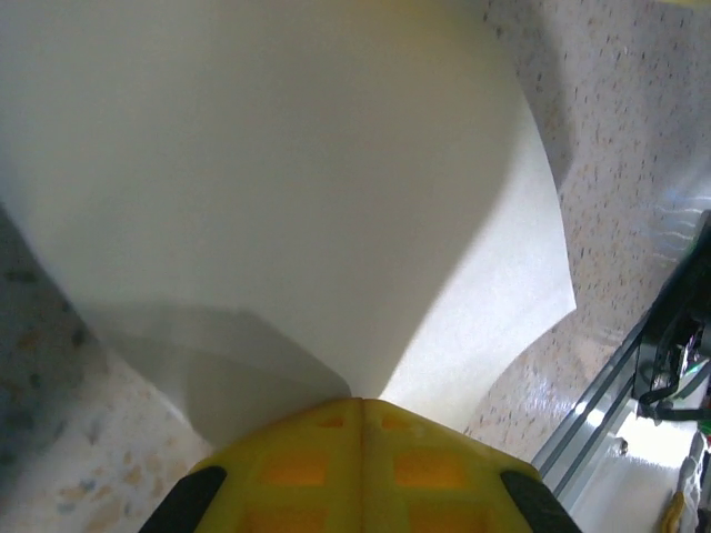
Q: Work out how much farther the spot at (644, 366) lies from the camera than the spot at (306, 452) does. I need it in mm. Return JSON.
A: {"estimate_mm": 195}
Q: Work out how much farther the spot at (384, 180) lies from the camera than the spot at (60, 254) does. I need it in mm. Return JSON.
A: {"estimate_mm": 35}
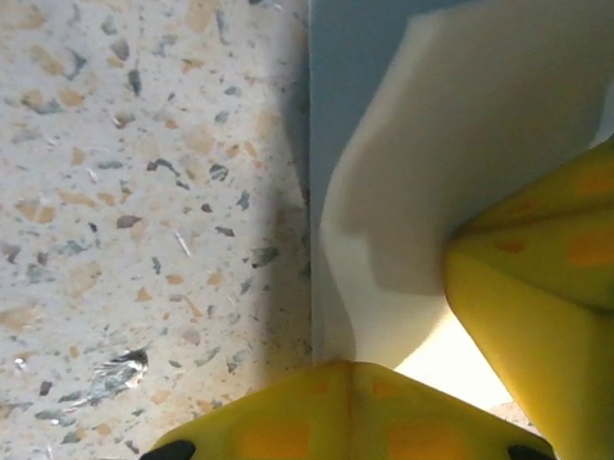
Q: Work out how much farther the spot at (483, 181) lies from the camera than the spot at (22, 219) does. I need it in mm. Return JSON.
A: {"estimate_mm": 24}
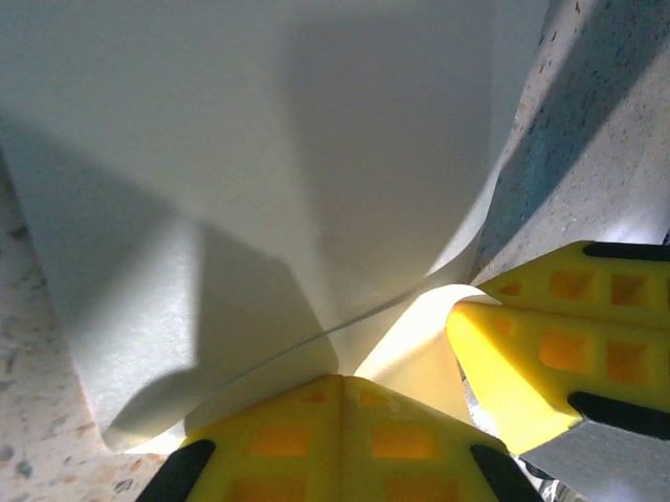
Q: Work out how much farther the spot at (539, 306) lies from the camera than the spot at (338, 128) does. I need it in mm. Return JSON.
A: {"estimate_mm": 39}
